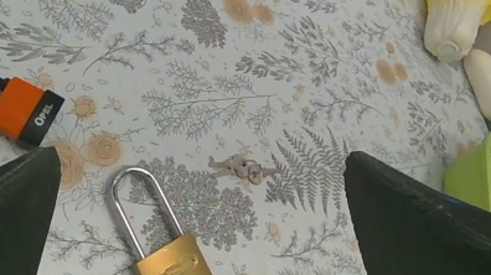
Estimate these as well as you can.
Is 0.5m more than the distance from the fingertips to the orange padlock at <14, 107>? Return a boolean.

true

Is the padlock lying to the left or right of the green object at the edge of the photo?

Left

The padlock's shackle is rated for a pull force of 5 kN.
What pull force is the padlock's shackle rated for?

The padlock's shackle is rated for 5 kN.

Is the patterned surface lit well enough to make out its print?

Yes, the lighting is bright enough to see the leaf and flower print clearly.

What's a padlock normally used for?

Locking things shut

